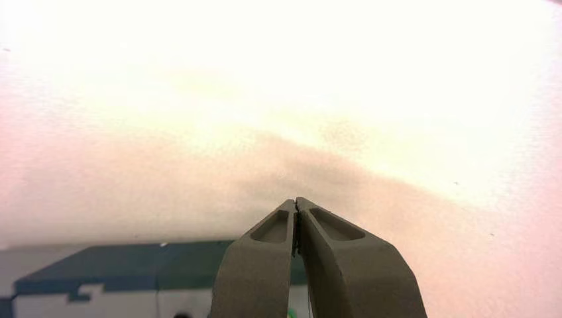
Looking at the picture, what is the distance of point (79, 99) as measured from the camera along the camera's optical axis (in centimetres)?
28.9

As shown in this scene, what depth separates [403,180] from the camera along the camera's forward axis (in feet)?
0.911

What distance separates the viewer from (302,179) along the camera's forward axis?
282 millimetres

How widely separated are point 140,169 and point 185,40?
0.456 ft

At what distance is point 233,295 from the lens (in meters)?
0.069

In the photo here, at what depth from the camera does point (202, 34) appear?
28.7 cm

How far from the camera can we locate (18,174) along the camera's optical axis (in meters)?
0.287

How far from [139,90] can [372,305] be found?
29.4 centimetres

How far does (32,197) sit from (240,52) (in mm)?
259

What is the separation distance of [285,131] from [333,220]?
0.607 feet

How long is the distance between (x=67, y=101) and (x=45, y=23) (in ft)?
0.278

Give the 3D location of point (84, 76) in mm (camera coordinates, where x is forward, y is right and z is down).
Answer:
(289, -202, -84)

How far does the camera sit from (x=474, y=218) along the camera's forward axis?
0.274 m

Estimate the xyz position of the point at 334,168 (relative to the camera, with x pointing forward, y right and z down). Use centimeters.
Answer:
(28.1, 5.4, 1.1)

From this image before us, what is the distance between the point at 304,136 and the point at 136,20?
0.693 ft

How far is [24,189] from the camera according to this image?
285mm

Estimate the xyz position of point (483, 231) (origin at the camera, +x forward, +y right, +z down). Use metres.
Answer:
(0.273, 0.199, 0.073)

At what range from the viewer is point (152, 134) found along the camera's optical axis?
287 mm
